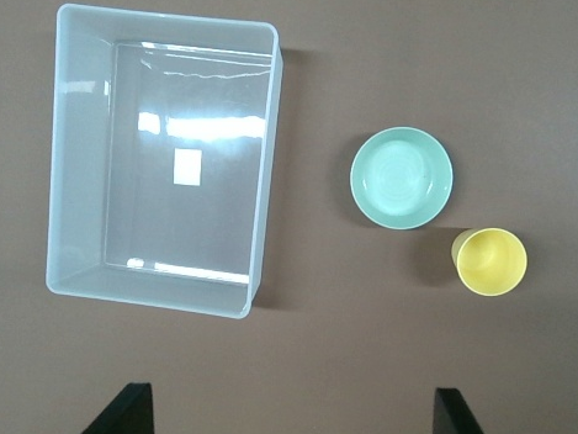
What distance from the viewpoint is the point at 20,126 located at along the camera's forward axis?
2.164ft

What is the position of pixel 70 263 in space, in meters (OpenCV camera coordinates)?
(-0.264, 0.057, 0.598)

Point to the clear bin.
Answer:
(173, 179)

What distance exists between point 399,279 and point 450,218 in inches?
3.97

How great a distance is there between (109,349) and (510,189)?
578 mm

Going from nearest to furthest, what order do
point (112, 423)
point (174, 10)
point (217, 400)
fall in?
point (112, 423), point (174, 10), point (217, 400)

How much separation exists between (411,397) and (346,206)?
27.1cm

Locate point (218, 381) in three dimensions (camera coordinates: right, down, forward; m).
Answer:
(-0.096, 0.226, 0.656)

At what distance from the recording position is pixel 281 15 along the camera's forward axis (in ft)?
1.972

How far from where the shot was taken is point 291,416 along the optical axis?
2.120 ft

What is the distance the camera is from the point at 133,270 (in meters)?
0.655

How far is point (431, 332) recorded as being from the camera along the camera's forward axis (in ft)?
2.004

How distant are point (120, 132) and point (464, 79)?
0.443m

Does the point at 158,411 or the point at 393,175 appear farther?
the point at 158,411

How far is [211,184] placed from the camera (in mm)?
631

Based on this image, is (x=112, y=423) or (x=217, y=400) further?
(x=217, y=400)

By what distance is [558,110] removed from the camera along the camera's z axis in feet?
1.854

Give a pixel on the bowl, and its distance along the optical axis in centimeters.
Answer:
(403, 179), 59.7 centimeters

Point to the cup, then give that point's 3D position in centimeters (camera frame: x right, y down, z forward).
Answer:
(491, 262), at (25.3, 5.6, 57.7)

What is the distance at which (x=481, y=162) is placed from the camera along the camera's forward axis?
0.584 metres
